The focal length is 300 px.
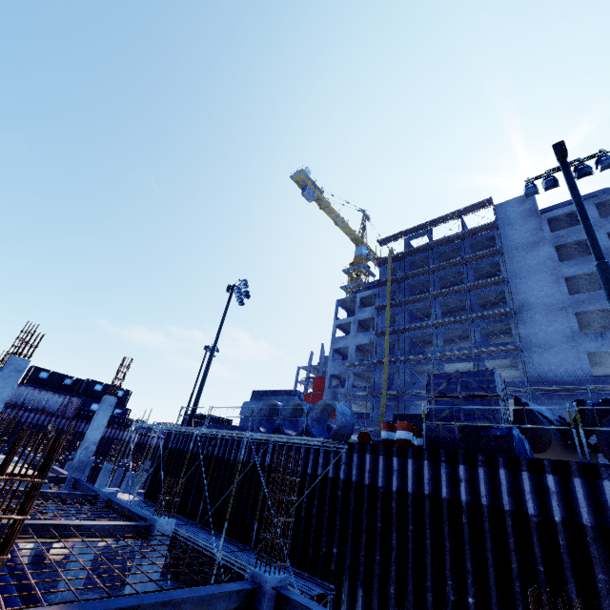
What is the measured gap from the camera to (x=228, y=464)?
49.2 ft

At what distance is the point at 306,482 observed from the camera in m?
11.7

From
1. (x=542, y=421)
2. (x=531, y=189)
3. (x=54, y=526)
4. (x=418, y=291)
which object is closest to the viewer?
(x=54, y=526)

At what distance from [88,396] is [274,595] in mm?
45545

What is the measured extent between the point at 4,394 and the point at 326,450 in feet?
38.9

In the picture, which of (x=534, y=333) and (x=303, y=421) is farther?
(x=534, y=333)

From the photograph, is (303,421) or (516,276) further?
(516,276)

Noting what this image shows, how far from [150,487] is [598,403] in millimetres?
22475

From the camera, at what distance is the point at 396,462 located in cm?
982

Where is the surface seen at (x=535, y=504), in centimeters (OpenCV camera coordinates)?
(555, 481, 735)

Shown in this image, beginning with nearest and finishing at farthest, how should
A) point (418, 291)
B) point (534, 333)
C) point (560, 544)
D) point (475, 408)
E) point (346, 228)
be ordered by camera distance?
point (560, 544) → point (475, 408) → point (534, 333) → point (418, 291) → point (346, 228)

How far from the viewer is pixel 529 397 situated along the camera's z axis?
27.8 m

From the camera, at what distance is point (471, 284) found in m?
34.6

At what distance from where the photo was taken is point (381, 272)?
154ft

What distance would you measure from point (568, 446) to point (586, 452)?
15.8ft

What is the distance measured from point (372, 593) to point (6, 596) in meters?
8.60

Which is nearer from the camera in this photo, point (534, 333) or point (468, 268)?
point (534, 333)

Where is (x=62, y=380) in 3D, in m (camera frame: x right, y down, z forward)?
(-32.83, 10.26, 41.28)

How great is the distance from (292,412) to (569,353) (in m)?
27.3

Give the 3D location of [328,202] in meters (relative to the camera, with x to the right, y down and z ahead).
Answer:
(4.78, -20.96, 62.41)

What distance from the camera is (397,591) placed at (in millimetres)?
8312

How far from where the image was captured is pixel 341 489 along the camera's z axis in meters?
10.6

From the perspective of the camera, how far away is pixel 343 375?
1783 inches
